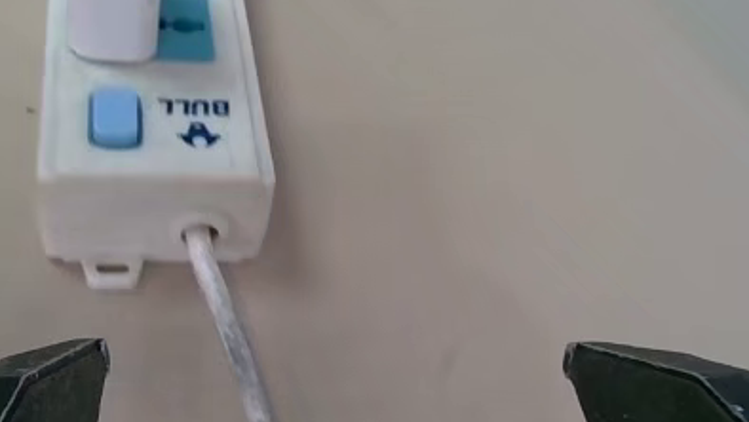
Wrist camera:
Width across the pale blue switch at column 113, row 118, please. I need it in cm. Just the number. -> 1.2
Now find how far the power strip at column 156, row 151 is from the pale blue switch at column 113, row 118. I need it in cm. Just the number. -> 1.2
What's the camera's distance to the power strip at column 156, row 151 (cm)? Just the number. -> 16.9
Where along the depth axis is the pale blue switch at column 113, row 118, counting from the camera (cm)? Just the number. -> 16.8
